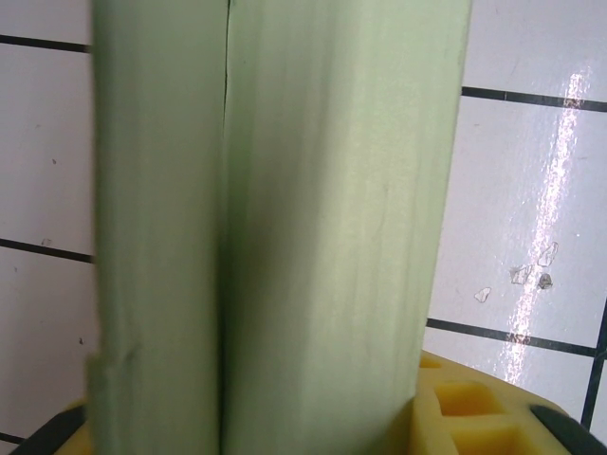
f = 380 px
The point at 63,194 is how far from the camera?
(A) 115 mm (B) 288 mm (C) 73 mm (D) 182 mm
D

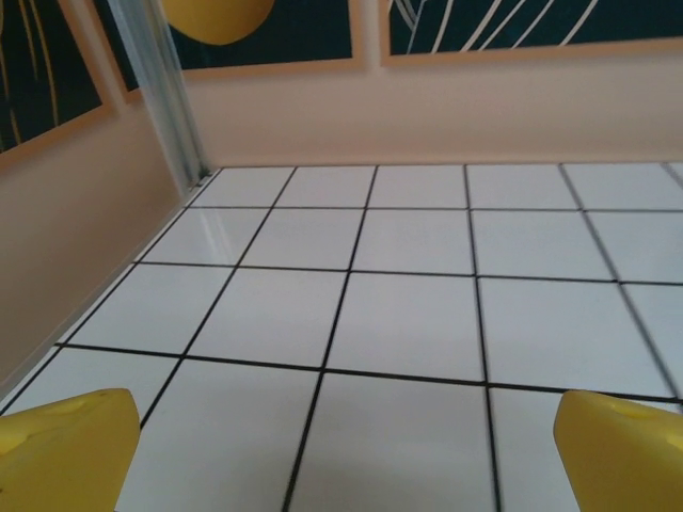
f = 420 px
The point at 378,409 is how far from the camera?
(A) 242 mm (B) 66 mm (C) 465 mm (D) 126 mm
A

